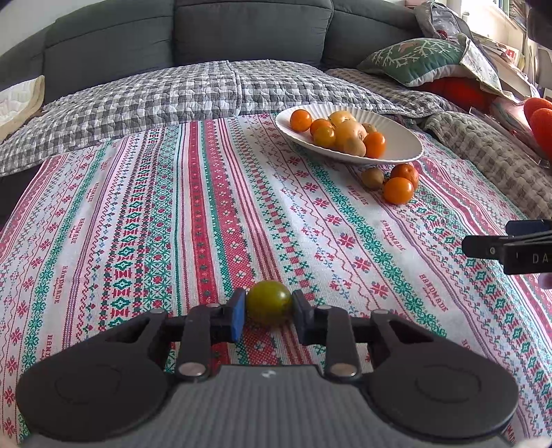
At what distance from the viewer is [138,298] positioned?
6.72 inches

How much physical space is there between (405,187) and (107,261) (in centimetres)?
30.8

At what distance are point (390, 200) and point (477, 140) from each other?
33.9 cm

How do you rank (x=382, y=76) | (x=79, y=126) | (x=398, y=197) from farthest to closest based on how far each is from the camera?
(x=382, y=76), (x=79, y=126), (x=398, y=197)

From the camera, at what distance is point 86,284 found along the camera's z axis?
0.572 ft

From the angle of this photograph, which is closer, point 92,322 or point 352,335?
point 352,335

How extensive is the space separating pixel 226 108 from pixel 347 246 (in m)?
0.343

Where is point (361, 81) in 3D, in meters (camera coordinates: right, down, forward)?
(0.297, -0.493, 0.676)

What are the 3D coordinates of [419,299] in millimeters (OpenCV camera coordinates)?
(121, 51, 176)

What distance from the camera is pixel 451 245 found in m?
0.218

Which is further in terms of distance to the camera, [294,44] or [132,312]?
[294,44]

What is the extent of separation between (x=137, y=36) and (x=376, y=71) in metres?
0.882

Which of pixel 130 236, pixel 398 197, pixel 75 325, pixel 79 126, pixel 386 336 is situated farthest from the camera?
pixel 79 126

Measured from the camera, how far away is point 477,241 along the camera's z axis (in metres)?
0.155

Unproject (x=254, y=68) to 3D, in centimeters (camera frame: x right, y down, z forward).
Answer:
(-4.4, -52.4, 67.8)

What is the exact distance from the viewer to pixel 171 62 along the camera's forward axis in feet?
2.457

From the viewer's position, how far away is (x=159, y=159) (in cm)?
31.4

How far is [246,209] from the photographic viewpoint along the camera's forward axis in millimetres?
243

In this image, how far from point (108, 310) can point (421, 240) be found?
0.287 meters

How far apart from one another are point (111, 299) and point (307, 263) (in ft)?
0.513

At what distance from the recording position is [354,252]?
216 mm

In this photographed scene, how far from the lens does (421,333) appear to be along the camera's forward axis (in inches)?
2.88
